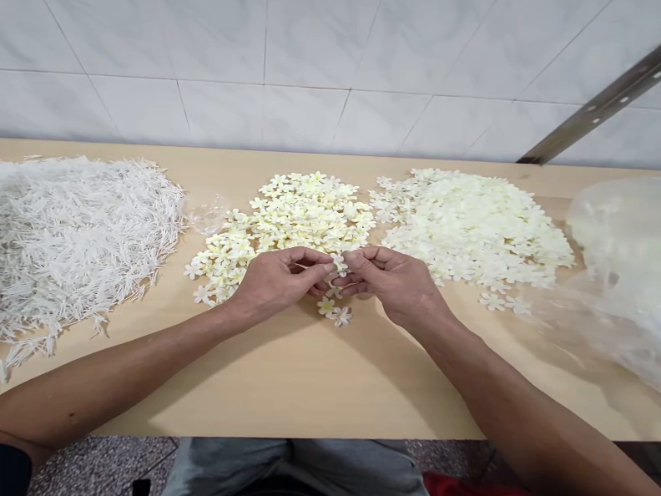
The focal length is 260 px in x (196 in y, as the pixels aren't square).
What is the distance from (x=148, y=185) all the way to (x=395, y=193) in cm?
45.1

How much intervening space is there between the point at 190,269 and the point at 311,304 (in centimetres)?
18.2

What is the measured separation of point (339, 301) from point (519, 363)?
24.7 cm

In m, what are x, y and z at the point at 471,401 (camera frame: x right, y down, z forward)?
(0.136, 0.205, 0.307)

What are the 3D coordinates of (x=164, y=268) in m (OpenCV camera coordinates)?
(-0.239, 0.040, 0.340)

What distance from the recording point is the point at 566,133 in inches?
25.50

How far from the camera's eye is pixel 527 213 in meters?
0.529

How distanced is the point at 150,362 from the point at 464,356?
29.7 cm

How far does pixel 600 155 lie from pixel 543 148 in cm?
17.3

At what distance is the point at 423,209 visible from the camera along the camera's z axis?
50.0cm

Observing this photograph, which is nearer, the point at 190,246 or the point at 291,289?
the point at 291,289

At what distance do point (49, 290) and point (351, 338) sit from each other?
0.382m

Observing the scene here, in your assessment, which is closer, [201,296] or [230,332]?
[230,332]

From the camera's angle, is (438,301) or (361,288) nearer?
(438,301)

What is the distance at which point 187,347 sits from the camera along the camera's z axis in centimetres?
23.0

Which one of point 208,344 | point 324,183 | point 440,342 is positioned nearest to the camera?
point 208,344

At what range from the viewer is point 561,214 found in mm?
619

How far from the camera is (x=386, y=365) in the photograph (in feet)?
1.128

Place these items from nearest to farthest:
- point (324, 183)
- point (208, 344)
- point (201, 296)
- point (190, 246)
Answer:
1. point (208, 344)
2. point (201, 296)
3. point (190, 246)
4. point (324, 183)

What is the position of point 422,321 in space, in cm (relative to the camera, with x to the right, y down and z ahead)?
(8.9, 9.8, 29.4)

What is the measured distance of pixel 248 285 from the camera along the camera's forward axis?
267mm

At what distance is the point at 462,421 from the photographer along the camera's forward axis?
1.107ft

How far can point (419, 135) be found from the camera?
0.594 meters
